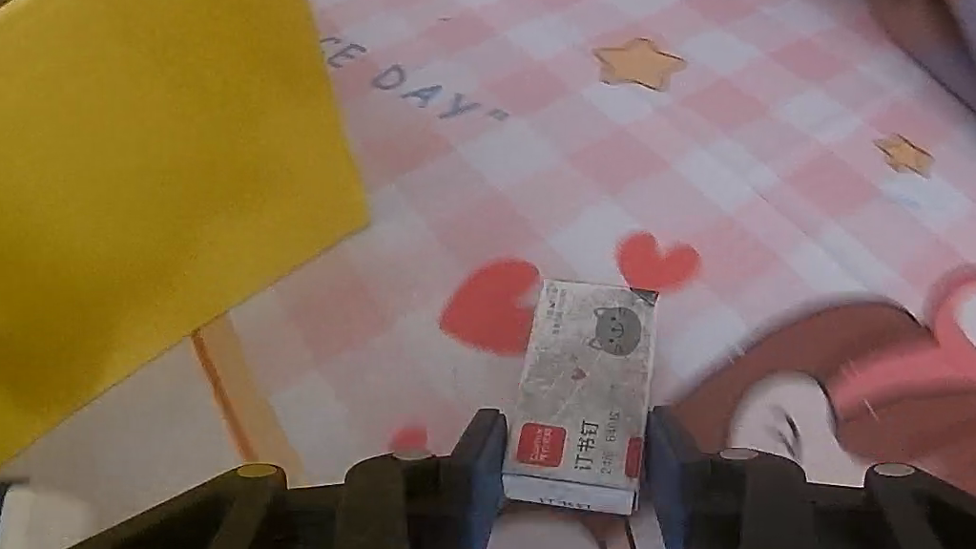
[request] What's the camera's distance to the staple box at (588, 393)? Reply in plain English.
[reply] It's about 14 cm away.
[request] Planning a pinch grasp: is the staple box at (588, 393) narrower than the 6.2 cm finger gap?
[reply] yes
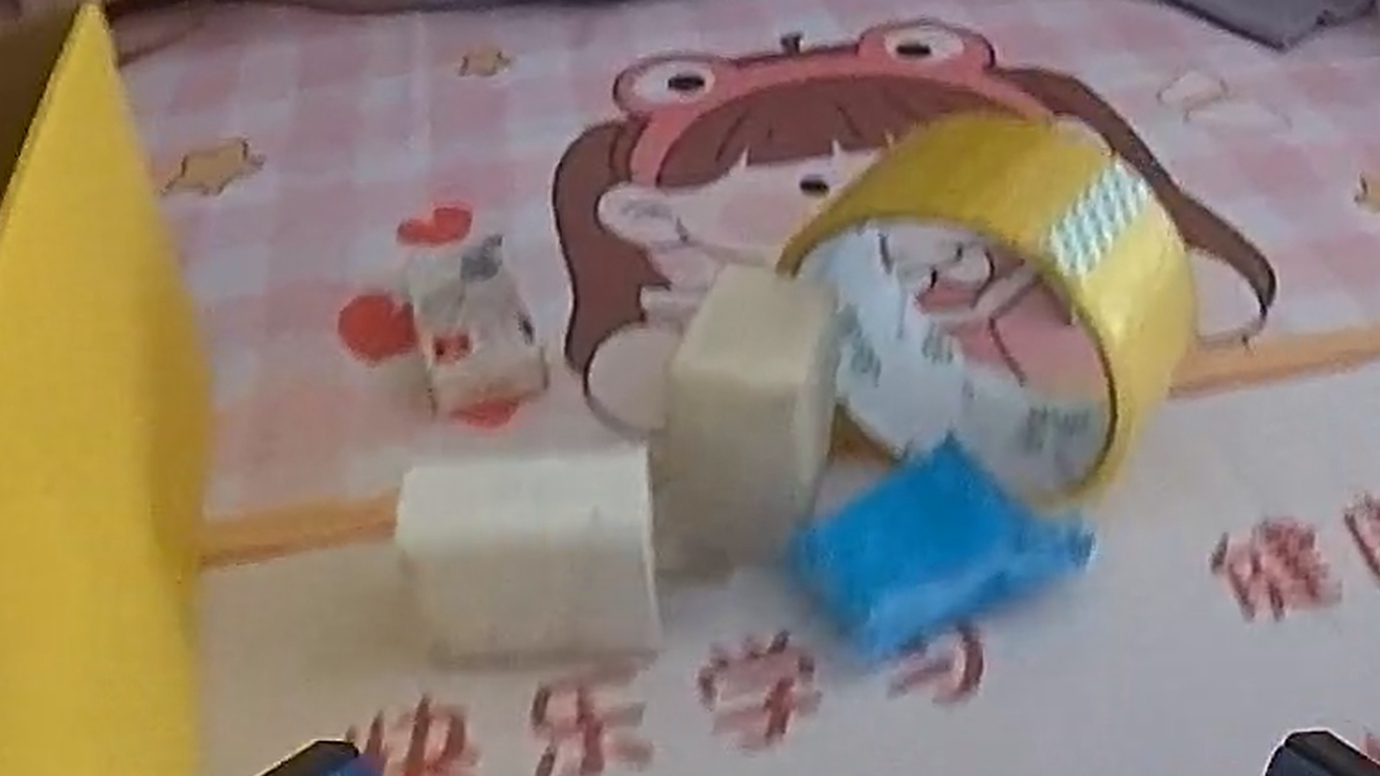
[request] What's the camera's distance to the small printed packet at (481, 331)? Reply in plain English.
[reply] It's about 35 cm away.
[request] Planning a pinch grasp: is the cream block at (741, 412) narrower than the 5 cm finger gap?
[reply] yes
